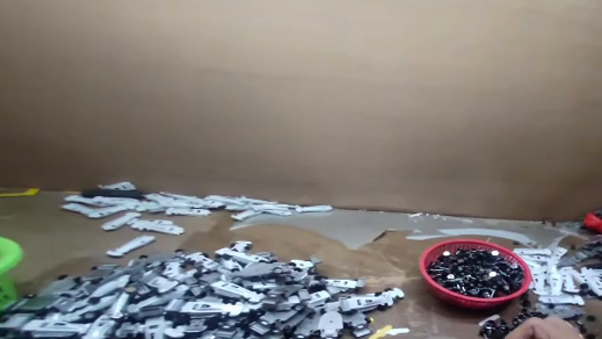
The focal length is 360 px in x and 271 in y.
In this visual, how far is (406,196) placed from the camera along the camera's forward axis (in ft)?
2.059

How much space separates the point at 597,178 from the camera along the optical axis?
0.518m

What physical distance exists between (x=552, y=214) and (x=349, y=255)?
0.393 m

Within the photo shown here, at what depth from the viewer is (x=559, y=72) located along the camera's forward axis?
46.3 centimetres

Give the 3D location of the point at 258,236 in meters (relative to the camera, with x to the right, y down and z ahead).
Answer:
(-0.065, 0.133, 0.587)

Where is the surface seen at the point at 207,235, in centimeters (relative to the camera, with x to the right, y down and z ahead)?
(-13.5, 13.1, 60.4)

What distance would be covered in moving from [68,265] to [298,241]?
0.270 metres

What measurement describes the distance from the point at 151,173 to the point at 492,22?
22.97 inches

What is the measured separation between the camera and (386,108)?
54.1 cm

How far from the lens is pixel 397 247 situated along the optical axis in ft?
1.712

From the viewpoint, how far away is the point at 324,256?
51.7 cm

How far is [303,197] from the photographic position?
678mm

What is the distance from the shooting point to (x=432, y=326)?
34.9cm

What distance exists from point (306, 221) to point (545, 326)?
1.467 ft

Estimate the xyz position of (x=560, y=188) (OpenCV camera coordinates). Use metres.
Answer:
(0.429, 0.024, 0.543)

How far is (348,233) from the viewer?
576 mm

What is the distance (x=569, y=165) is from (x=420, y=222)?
278 mm
